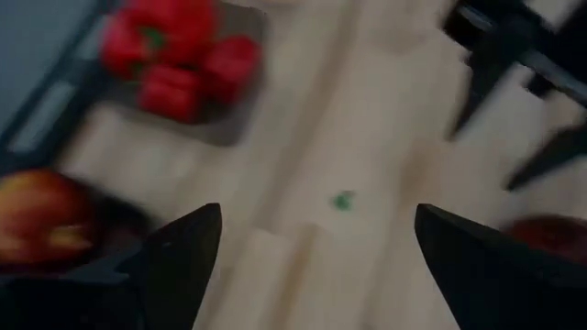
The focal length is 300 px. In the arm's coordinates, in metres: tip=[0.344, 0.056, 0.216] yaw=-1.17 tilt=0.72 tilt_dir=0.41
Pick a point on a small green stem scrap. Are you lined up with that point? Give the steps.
Small green stem scrap: at (341, 199)
Spot straight below the gripper: (307, 261)
Gap right in the image ≈ 0.038 m
Gap up in the image ≈ 0.065 m
Image right, in the arm's axes = (cos(yaw), sin(yaw)) = (cos(-1.17), sin(-1.17)) = (0.390, -0.921)
Image up, in the arm's axes = (-sin(yaw), cos(yaw)) = (0.921, 0.390)
Move = gap right · image right + gap up · image up = 0.038 · (0.390, -0.921) + 0.065 · (0.921, 0.390) = (0.075, -0.010) m
Target = tip + move = (0.344, 0.056) + (0.075, -0.010) = (0.419, 0.046) m
Length of the move = √(0.075² + (-0.010)²) = 0.076 m
Lined up (within 0.02 m)? 0.076 ≥ 0.02, so no
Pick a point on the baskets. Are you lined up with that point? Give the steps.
Baskets: at (215, 125)
Spot straight below the gripper: (307, 261)
Gap right in the image ≈ -0.110 m
Gap up in the image ≈ 0.156 m
Image right, in the arm's axes = (cos(yaw), sin(yaw)) = (cos(-1.17), sin(-1.17)) = (0.390, -0.921)
Image up, in the arm's axes = (-sin(yaw), cos(yaw)) = (0.921, 0.390)
Move = gap right · image right + gap up · image up = -0.110 · (0.390, -0.921) + 0.156 · (0.921, 0.390) = (0.101, 0.162) m
Target = tip + move = (0.344, 0.056) + (0.101, 0.162) = (0.445, 0.218) m
Length of the move = √(0.101² + 0.162²) = 0.191 m
Lined up (within 0.02 m)? 0.191 ≥ 0.02, so no
